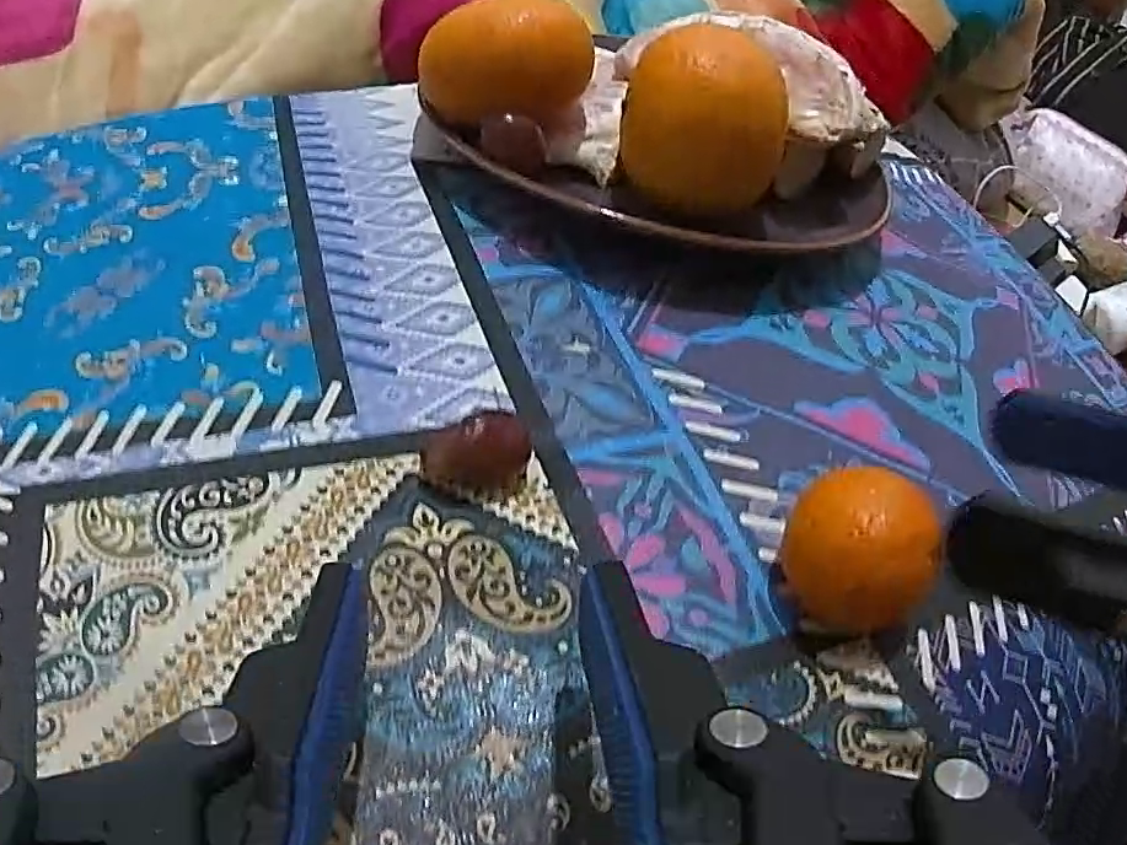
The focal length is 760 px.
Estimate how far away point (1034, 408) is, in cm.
14.8
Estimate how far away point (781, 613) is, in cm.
15.4
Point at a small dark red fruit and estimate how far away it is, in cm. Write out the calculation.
Location: (482, 451)
Opposite edges: (420, 454), (532, 454)
Size in the image = 532 - 420 = 112 px
Physical size ≈ 2.5 cm
Distance from the camera = focal length · physical size / size in the image = 760 · 2.5 / 112 = 17.0 cm
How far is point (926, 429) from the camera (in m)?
0.201
